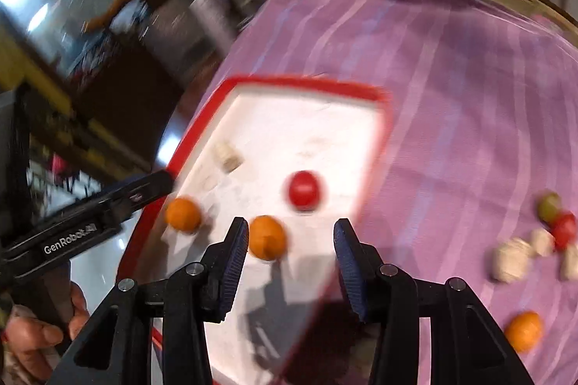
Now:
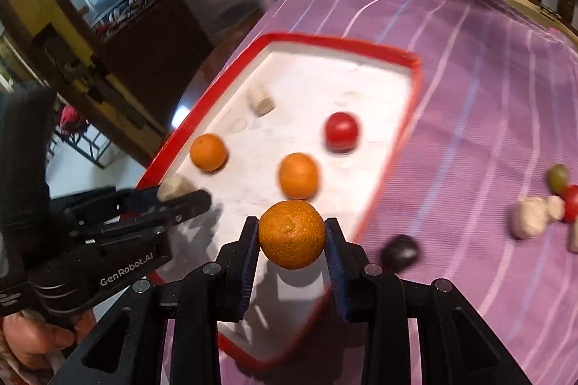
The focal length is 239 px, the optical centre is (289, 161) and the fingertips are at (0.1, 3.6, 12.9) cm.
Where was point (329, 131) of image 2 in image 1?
[292, 192]
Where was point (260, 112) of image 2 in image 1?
[229, 167]
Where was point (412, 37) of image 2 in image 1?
[378, 62]
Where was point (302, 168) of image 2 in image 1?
[269, 232]
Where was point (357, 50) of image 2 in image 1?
[320, 88]
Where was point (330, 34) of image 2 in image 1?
[292, 73]
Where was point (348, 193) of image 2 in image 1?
[313, 254]
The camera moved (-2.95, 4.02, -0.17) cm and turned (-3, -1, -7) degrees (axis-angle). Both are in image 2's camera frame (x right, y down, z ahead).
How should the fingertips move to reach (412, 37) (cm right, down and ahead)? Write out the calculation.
Match in image 1: (378, 62)
Lens distortion: too large to triangulate
Depth by eye ≈ 23.2 cm
Right of the camera ≈ 14.9 cm
Down from the camera ≈ -15.0 cm
From the fingertips = (right, down, depth) − fingertips = (14.9, -15.0, 23.2) − (0.1, 3.6, 12.9) = (14.8, -18.6, 10.3) cm
Between the fingers? no
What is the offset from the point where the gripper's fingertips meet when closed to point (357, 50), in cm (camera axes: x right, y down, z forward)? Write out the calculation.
Match in image 1: (320, 88)
Lens distortion: too large to triangulate
Depth by eye ≈ 24.1 cm
Right of the camera ≈ 7.7 cm
Down from the camera ≈ -12.5 cm
From the fingertips = (right, down, depth) − fingertips = (7.7, -12.5, 24.1) − (0.1, 3.6, 12.9) = (7.6, -16.1, 11.2) cm
Between the fingers? no
